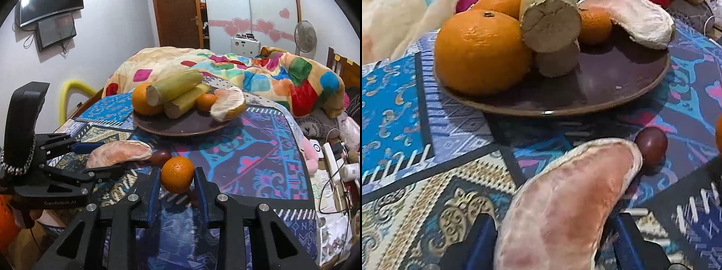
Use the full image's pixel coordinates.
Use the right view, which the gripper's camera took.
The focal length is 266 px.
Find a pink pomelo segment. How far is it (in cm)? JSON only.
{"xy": [563, 240], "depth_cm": 10.3}
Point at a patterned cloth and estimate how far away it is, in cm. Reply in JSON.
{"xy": [382, 150], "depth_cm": 15.9}
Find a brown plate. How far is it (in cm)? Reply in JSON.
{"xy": [597, 85], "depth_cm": 18.4}
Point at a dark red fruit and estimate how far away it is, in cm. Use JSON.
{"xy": [651, 143], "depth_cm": 13.9}
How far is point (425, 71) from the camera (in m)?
0.215
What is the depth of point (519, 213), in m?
0.107
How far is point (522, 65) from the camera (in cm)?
15.8
